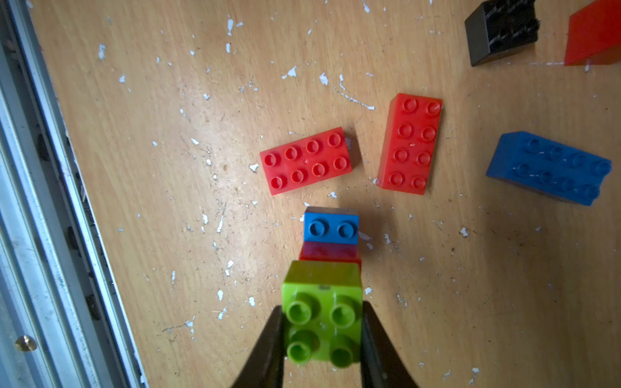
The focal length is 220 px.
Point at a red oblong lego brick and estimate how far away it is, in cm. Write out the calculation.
Pixel: (309, 160)
Edge pixels: (265, 173), (347, 149)
Apparent span = √((347 − 265)² + (173 − 149)²) = 85 px
Real span ≈ 6.2 cm
Distance from the camera = focal length × real span ÷ apparent span = 220 × 6.2 ÷ 85 = 16.0 cm
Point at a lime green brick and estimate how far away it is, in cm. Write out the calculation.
Pixel: (322, 287)
Edge pixels: (284, 312), (360, 315)
Apparent span = √((360 − 284)² + (315 − 312)²) = 76 px
Real span ≈ 2.8 cm
Distance from the camera = focal length × real span ÷ apparent span = 220 × 2.8 ÷ 76 = 8.1 cm
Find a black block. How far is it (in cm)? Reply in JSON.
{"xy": [503, 23], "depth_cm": 14.2}
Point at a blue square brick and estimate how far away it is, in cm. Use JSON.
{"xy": [535, 163], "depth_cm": 14.9}
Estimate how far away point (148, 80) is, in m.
0.178
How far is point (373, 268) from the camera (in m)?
0.185
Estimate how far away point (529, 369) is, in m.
0.188
